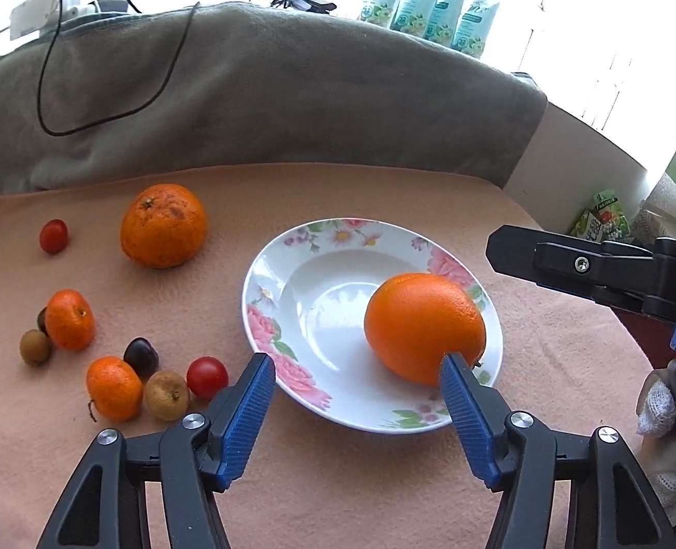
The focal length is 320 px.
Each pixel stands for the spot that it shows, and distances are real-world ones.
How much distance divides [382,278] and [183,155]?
0.239 m

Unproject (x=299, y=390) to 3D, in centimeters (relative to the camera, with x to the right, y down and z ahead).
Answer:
(-2.0, 5.8, 15.1)

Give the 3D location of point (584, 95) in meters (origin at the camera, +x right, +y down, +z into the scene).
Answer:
(1.341, -1.004, 1.138)

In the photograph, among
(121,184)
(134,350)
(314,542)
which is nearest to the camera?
(314,542)

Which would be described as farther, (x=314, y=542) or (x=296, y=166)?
(x=296, y=166)

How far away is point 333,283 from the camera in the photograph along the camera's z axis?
0.243 m

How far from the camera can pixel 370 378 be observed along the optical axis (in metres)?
0.189

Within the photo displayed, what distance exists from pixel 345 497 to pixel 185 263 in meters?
0.205

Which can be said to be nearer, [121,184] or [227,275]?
[227,275]

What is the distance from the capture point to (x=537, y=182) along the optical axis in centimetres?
49.9

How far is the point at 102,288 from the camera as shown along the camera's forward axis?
20.1 cm

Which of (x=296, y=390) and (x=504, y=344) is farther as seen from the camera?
(x=504, y=344)

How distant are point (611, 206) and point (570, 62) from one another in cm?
115.0

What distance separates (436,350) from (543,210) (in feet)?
1.933

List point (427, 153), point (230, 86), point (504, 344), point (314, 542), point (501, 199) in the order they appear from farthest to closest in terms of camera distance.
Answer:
1. point (501, 199)
2. point (427, 153)
3. point (230, 86)
4. point (504, 344)
5. point (314, 542)

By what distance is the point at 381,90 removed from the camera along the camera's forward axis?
12.17 inches

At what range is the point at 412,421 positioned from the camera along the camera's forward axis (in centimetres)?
14.8

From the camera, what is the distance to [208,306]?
21.3 centimetres

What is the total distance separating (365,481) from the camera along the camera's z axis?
144 millimetres

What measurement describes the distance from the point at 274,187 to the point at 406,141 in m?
0.179

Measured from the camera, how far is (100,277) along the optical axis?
0.678 ft

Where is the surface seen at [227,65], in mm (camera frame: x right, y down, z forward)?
(-107, -195, 237)

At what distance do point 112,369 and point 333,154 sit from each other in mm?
320
